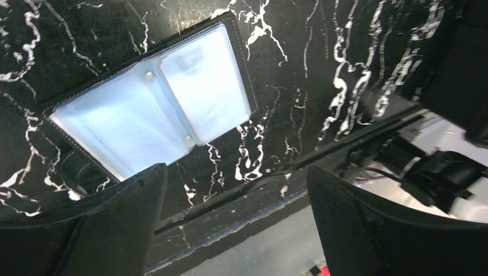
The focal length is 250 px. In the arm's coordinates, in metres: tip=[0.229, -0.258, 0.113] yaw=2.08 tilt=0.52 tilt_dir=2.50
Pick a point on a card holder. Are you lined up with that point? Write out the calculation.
Card holder: pixel (175, 98)
Where the gripper would land: (188, 104)
Gap right in the picture ≈ -0.010 m
Gap up in the picture ≈ 0.009 m
Picture right, in the arm's axes = (cos(yaw), sin(yaw)) = (cos(2.08), sin(2.08)) = (-0.487, 0.873)
Picture up, in the arm's axes = (-sin(yaw), cos(yaw)) = (-0.873, -0.487)
Move = gap right × picture right + gap up × picture up = -0.010 × (-0.487, 0.873) + 0.009 × (-0.873, -0.487) = (-0.003, -0.013) m
New position = tip + move = (0.229, -0.258) + (-0.003, -0.013) = (0.226, -0.271) m
Length of the move = √((-0.003)² + (-0.013)²) = 0.013 m
Lined up (within 0.02 m)? 0.013 < 0.02, so yes
